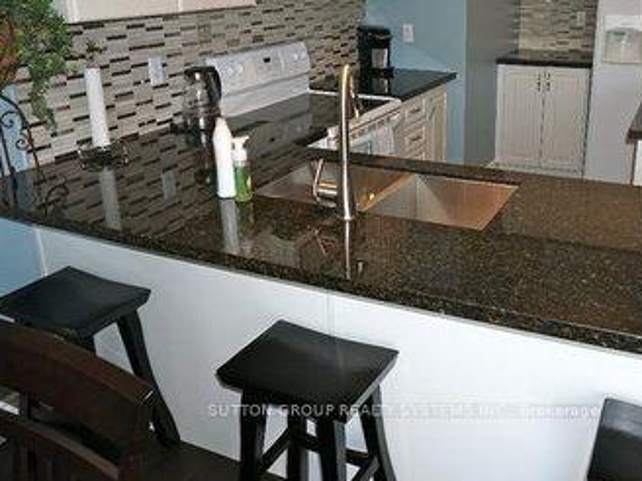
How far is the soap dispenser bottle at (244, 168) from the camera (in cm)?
170.3
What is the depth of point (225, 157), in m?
1.716
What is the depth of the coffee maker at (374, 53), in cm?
376.2
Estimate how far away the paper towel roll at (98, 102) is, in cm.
210.5
